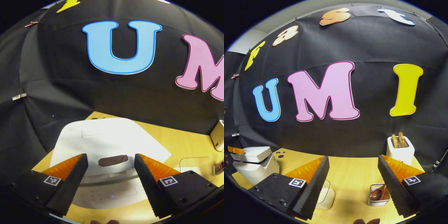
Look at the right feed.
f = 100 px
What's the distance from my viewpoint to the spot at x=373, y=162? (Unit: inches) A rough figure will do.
around 21 in
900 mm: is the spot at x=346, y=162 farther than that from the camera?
nope
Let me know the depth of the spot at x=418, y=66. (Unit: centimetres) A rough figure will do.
around 31 cm
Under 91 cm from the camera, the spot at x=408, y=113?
yep
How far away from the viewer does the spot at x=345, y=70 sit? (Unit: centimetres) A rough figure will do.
around 42 cm
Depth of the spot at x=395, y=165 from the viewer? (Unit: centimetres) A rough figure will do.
around 9 cm
